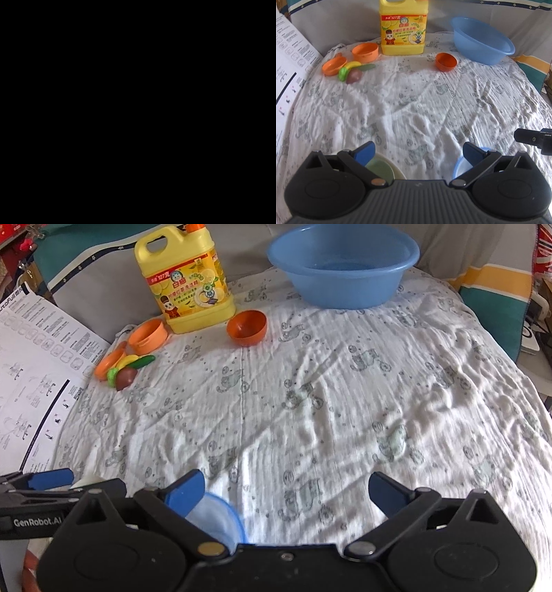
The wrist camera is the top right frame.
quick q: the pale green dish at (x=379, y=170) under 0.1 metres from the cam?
no
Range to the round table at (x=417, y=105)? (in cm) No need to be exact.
31 centimetres
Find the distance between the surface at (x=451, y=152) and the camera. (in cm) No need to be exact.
24 centimetres
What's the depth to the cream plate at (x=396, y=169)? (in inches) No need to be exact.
8 inches
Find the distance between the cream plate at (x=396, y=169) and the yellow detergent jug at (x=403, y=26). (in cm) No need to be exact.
39 centimetres
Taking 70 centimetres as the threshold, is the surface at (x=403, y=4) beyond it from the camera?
no
